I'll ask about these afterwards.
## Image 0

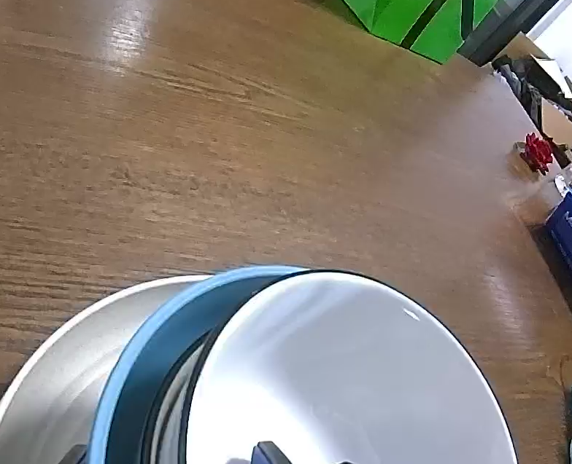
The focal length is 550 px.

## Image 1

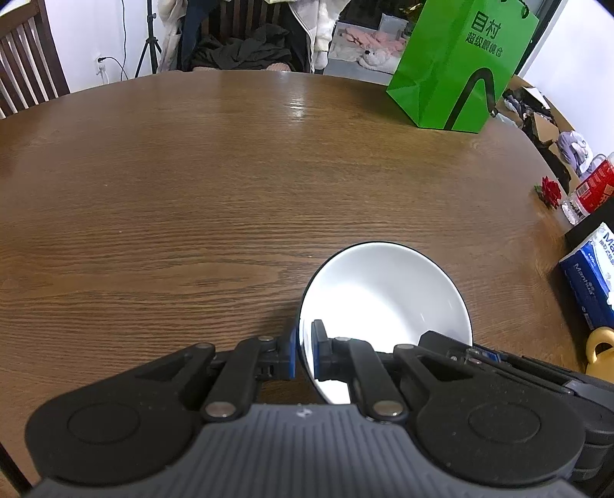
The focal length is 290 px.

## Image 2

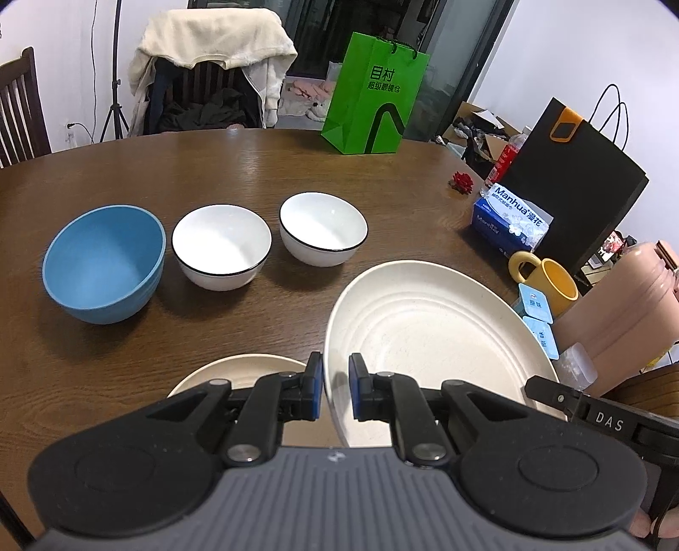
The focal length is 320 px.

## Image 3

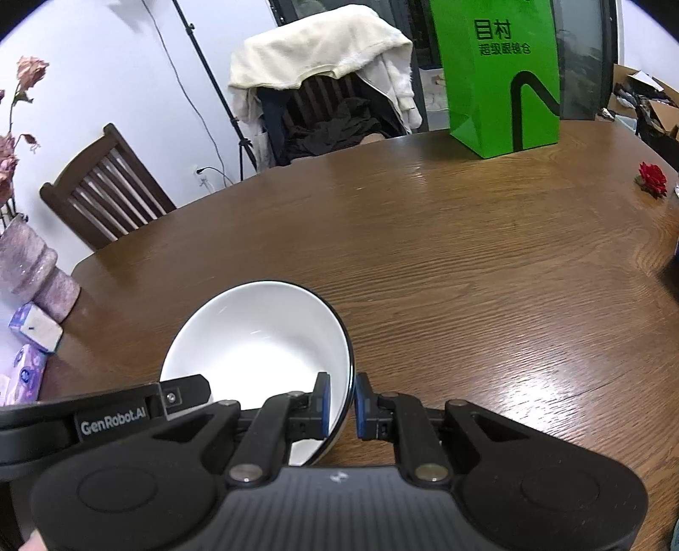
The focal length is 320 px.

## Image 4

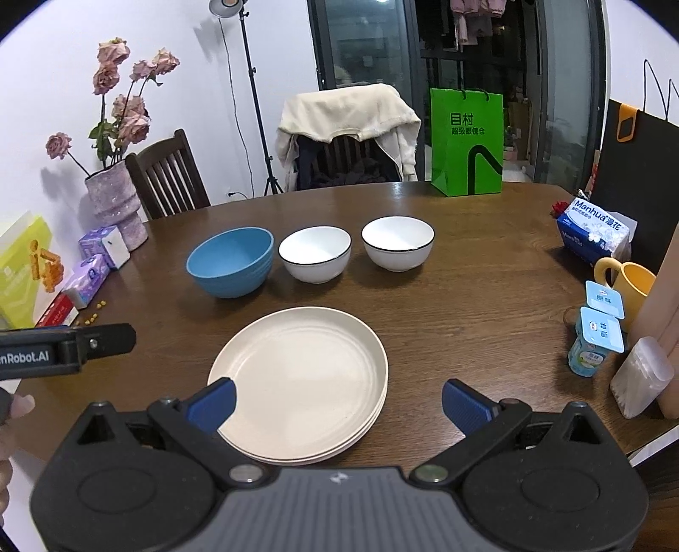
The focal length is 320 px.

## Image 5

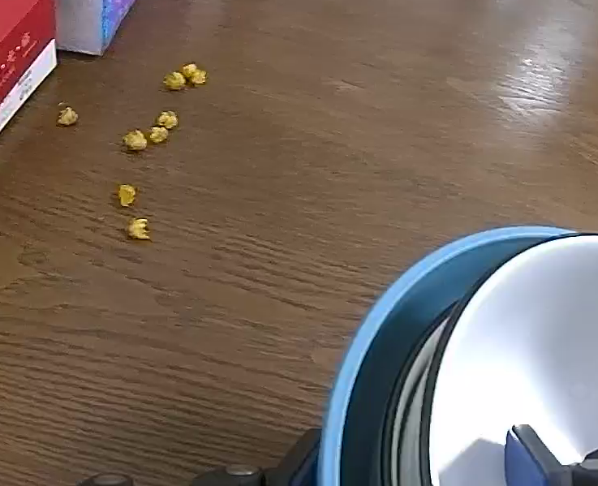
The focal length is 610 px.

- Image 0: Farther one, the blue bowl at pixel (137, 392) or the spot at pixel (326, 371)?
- The spot at pixel (326, 371)
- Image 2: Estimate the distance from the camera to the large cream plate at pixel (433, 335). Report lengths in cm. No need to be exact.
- 20 cm
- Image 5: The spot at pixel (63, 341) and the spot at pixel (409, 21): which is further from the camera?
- The spot at pixel (409, 21)
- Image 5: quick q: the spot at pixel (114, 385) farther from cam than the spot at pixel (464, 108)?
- Nope
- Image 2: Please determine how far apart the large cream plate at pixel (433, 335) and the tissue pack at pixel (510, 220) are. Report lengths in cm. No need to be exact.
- 44 cm
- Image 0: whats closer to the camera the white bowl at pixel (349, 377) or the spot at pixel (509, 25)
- The white bowl at pixel (349, 377)
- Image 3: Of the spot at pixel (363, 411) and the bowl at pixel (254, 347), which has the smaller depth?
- The spot at pixel (363, 411)
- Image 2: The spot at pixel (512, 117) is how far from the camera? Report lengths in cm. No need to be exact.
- 228 cm
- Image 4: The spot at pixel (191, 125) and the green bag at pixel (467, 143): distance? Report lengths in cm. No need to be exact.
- 130 cm
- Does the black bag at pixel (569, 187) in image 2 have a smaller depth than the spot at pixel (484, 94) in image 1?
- Nope
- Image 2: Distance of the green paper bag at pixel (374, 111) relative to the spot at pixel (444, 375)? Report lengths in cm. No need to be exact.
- 62 cm
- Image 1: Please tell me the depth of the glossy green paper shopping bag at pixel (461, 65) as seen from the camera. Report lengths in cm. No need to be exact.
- 30 cm
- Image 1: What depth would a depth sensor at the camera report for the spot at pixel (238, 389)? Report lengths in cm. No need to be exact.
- 7 cm
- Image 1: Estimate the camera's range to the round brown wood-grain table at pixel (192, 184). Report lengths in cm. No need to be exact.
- 26 cm
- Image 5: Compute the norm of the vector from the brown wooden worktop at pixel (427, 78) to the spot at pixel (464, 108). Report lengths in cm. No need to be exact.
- 3 cm
